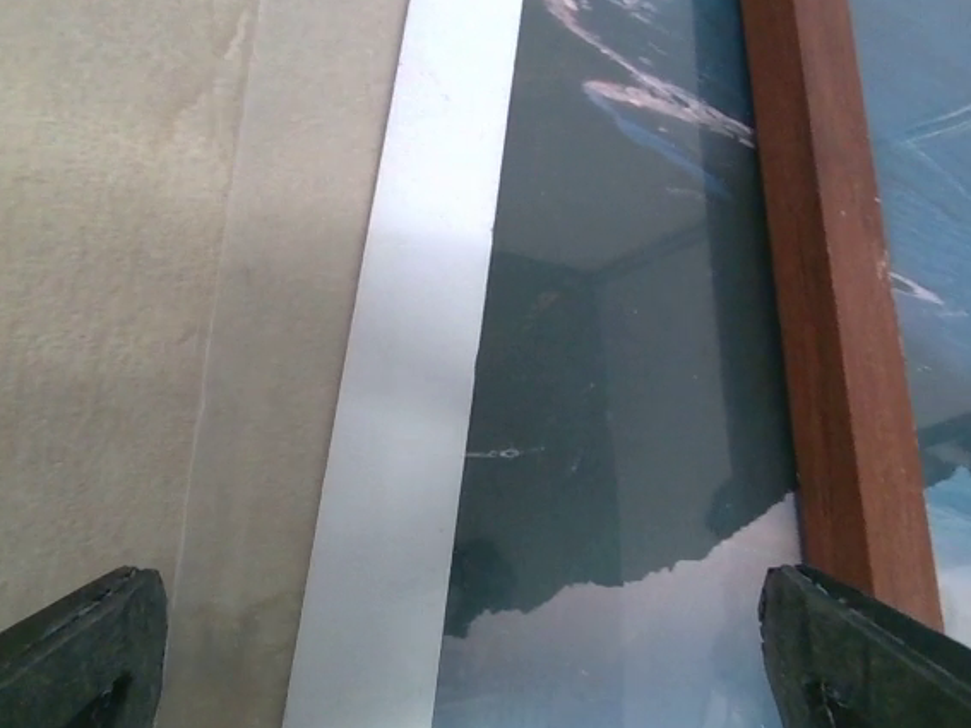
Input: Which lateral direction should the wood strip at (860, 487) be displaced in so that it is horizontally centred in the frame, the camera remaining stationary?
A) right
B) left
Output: B
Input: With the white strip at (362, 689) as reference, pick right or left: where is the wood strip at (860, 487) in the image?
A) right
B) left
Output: A
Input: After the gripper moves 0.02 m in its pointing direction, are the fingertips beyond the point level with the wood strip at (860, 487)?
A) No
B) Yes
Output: A
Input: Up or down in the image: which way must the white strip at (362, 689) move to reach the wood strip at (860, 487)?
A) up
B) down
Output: A
